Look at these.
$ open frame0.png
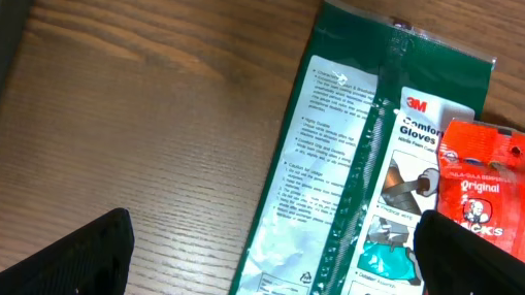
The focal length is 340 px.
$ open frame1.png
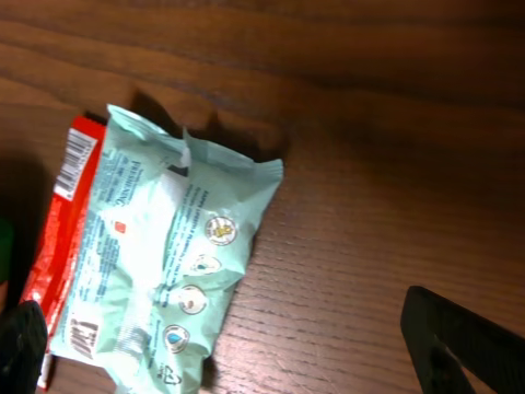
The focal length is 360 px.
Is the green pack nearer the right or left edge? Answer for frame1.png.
Left

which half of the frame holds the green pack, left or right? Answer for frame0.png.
Right

